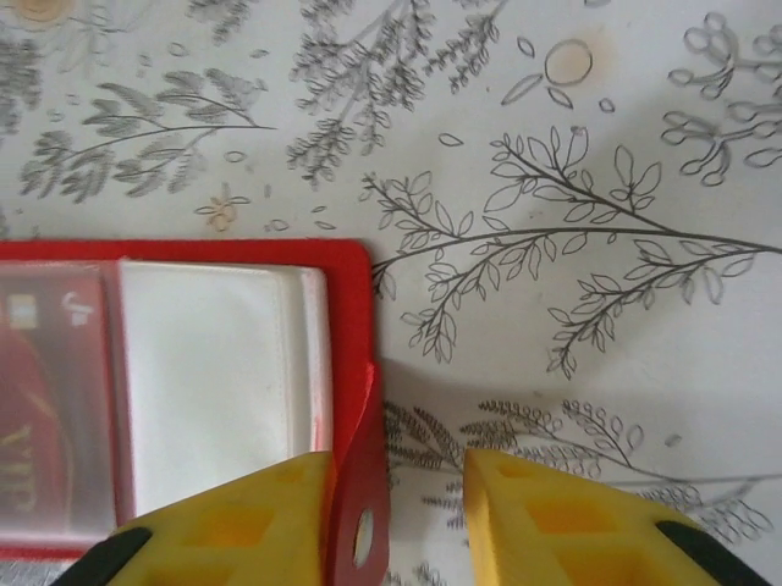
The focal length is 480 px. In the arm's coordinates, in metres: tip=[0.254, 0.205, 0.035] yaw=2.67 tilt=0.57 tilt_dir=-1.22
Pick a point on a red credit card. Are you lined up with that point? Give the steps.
Red credit card: pixel (55, 359)
Going straight down, the gripper lands at: (440, 435)
Error right in the image ~ -0.122 m
Error up in the image ~ 0.012 m
Image right, in the arm's axes = (cos(yaw), sin(yaw)) = (cos(2.67), sin(2.67)) = (-0.891, 0.454)
Image up, in the arm's axes = (-sin(yaw), cos(yaw)) = (-0.454, -0.891)
Move = error right * image right + error up * image up = -0.122 * (-0.891, 0.454) + 0.012 * (-0.454, -0.891) = (0.103, -0.066) m
New position = tip + move = (0.254, 0.205) + (0.103, -0.066) = (0.357, 0.139) m
Distance to move = sqrt(0.103**2 + (-0.066)**2) = 0.122 m
Lined up (within 0.02 m)? 0.122 >= 0.02, so no
